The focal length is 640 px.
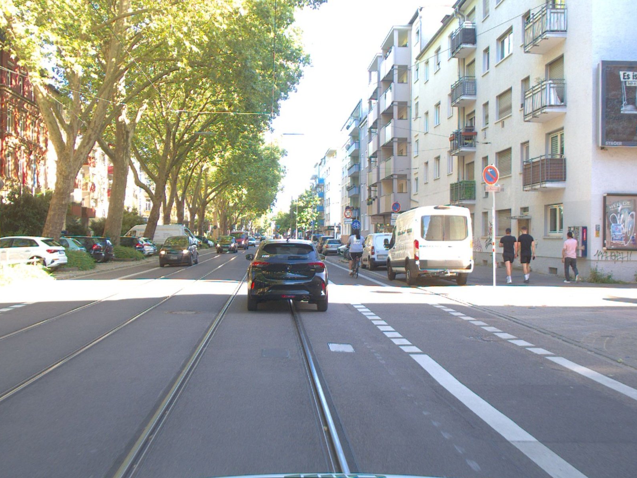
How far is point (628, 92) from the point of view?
22346 millimetres

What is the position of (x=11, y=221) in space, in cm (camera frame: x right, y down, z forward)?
(-2210, -122, 4569)

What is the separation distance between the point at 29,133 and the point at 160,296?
44368mm

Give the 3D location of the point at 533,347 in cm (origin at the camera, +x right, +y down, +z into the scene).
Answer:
(318, 153, 962)

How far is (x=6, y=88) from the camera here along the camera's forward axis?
49067 millimetres

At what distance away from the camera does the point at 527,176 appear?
2603 centimetres

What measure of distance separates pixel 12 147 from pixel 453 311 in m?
46.2

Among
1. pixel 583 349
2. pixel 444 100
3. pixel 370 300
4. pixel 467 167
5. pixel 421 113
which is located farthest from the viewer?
pixel 421 113

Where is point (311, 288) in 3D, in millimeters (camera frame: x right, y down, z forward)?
(-131, 929, 12730)

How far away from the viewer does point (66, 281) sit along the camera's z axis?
22.8 meters

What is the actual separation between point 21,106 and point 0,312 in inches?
1773

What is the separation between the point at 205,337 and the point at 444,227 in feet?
42.3

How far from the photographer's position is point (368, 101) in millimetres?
64277

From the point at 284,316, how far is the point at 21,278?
12398mm

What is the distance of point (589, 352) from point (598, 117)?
1544cm

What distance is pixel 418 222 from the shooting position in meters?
21.3

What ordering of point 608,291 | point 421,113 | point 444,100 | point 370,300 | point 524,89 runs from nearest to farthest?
point 370,300 → point 608,291 → point 524,89 → point 444,100 → point 421,113

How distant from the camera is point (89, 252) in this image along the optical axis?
30.1 metres

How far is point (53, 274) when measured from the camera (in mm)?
24016

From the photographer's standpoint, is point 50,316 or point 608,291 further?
point 608,291

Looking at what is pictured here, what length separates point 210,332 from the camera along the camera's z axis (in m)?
10.4

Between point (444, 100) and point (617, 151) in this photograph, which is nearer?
point (617, 151)

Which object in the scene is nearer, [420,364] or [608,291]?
[420,364]
